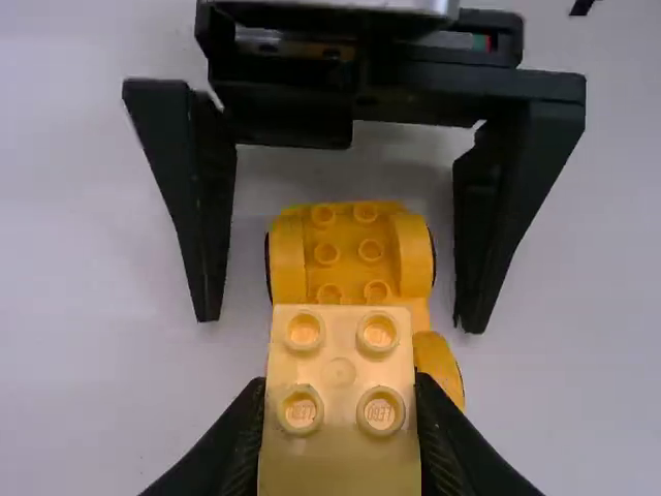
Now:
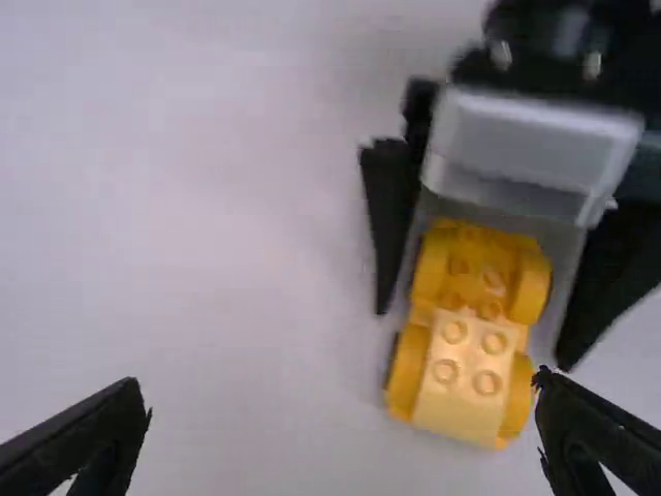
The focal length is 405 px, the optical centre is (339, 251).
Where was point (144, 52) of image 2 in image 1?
out of view
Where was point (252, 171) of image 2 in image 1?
[7, 139]
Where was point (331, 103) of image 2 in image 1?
[115, 66]
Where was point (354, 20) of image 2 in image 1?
out of view
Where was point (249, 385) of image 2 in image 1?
out of view
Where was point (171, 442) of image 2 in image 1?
out of view
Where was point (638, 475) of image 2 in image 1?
on the gripper
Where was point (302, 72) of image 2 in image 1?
[80, 38]
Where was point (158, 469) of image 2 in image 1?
out of view
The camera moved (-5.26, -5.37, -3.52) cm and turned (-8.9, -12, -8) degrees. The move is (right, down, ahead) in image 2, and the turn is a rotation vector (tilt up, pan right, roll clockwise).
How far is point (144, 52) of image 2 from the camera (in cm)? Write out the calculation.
Match in image 1: out of view, so can't triangulate
Depth by eye ~ 27.4 cm
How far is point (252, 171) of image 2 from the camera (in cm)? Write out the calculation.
Match in image 1: (7, 139)
Lens distortion: small
Corrected for the turn = (7, 139) rotated by (8.9, 12, 8) degrees = (135, 50)
Parallax in y = 50 - 171 = -121 px
Pixels from centre = 50 - 251 = -201 px
Depth = (focal length * move down - pixels from centre * move ahead) / parallax = (405 * (-5.37) - (-201) * (-3.52)) / (-121) = (-2174.85 - 707.52) / (-121) = -2882.37 / (-121) = 23.8 cm
